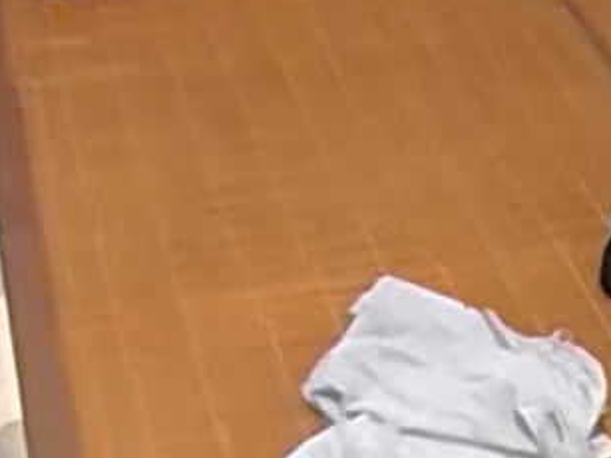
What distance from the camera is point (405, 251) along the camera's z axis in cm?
142.4

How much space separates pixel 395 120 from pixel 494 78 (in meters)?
0.154

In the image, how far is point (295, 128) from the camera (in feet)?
5.328

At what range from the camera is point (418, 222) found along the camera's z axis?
1461 mm

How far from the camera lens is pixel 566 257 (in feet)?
4.550

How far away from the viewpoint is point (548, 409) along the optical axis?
1134 mm

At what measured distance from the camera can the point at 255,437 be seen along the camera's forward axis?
1.207 meters

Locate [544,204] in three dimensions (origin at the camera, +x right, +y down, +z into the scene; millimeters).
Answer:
(261, -27, 1467)

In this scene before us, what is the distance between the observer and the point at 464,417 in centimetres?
113.9

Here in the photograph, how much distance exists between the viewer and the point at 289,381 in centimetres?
127.3

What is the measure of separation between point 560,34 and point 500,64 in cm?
9.8

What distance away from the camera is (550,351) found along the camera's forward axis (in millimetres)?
1232

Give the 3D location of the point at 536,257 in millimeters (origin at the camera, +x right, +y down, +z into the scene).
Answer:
(241, 31, 1398)

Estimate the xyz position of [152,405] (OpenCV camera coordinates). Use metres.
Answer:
(-0.129, 0.152, 1.207)
